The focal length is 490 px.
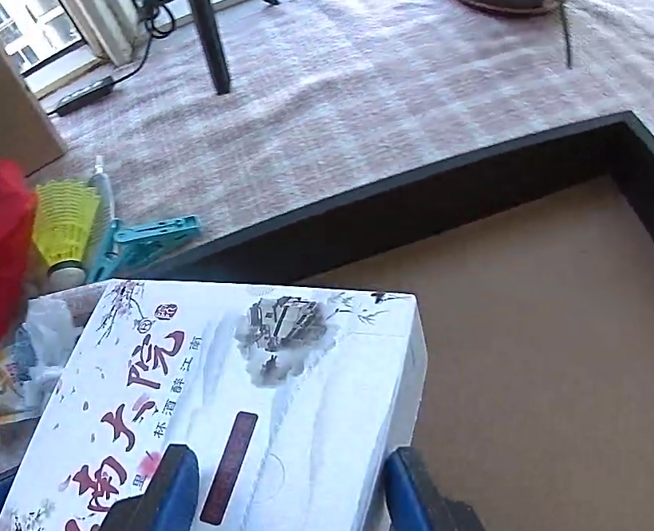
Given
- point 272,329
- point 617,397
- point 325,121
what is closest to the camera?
point 272,329

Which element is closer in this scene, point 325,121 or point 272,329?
point 272,329

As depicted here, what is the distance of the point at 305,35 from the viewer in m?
0.42

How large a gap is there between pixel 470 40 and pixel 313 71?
141mm

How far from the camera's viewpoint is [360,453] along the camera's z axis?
0.11 meters

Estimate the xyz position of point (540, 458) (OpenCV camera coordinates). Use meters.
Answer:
(0.106, 0.090, 0.210)

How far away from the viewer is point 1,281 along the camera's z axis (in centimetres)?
27.5

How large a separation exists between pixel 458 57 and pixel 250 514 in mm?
379

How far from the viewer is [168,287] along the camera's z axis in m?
0.17

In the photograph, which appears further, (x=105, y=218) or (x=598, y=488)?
(x=105, y=218)

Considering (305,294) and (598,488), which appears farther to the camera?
(598,488)

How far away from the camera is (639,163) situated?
0.832ft

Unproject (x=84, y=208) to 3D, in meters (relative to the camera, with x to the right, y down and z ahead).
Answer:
(-0.172, -0.045, 0.320)

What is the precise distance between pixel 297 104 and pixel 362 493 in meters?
0.32

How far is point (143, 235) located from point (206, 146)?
10.1 centimetres

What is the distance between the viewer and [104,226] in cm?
32.7

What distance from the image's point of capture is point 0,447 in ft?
0.85

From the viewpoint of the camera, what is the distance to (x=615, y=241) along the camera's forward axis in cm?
26.4

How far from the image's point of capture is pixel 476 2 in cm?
40.6

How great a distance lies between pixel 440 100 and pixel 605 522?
29.7cm

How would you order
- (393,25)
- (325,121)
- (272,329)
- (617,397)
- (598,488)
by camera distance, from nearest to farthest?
(272,329)
(598,488)
(617,397)
(325,121)
(393,25)

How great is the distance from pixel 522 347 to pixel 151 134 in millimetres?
326

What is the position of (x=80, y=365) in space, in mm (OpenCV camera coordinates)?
(-87, 34, 154)
